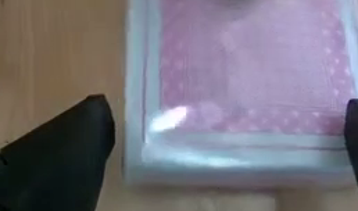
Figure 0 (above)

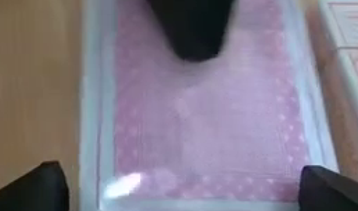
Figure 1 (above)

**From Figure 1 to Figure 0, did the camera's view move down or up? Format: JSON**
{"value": "down"}

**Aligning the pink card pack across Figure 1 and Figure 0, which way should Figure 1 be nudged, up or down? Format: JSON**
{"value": "up"}

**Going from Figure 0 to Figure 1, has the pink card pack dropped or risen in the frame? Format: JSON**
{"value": "dropped"}

